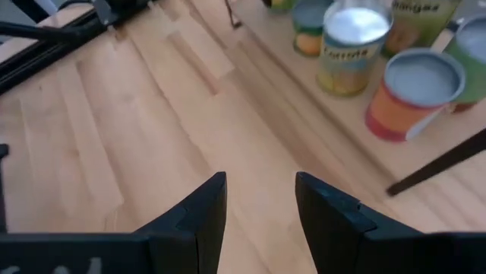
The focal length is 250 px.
[INFO] the green-labelled can at (422, 16) lateral position vs fingertips: 185 mm to the right
[INFO] the green-labelled can at (422, 16) vertical alignment error from the gripper axis, hand camera: 86 mm up
[INFO] the green-labelled can at (422, 16) forward distance from tips along the gripper's axis: 201 mm
